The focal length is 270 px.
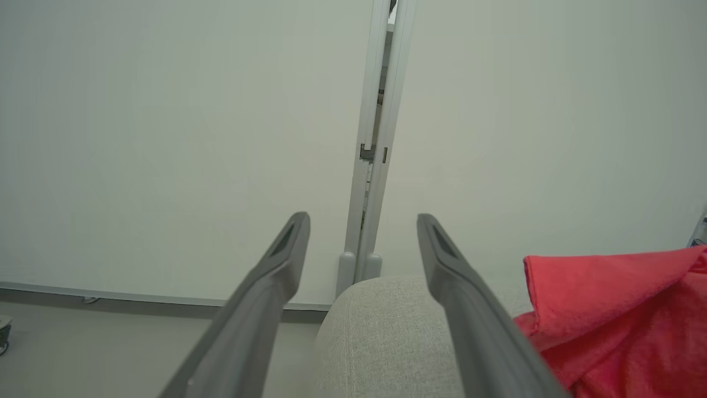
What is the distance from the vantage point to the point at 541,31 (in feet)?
1.831

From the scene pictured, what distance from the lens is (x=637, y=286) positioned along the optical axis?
0.156 meters

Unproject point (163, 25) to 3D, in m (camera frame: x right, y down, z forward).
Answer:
(-0.356, -0.328, 0.500)

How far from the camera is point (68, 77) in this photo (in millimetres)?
511

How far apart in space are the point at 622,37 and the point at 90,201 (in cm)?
125.1

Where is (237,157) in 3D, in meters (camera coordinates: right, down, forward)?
(-0.244, -0.088, 0.584)

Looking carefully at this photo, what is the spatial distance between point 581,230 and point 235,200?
88.0 cm

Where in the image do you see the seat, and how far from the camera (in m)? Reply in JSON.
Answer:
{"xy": [386, 331], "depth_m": 0.287}

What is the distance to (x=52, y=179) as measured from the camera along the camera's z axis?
1.857 feet

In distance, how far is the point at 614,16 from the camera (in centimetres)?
56.1

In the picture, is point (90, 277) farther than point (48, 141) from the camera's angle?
Yes

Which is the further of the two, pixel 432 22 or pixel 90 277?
pixel 90 277

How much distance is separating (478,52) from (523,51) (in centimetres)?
10.2

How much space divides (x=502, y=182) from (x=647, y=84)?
419 mm

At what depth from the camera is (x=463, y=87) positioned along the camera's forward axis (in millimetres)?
579

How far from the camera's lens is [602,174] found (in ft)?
2.165

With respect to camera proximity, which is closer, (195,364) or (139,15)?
(195,364)

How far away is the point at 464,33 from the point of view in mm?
549
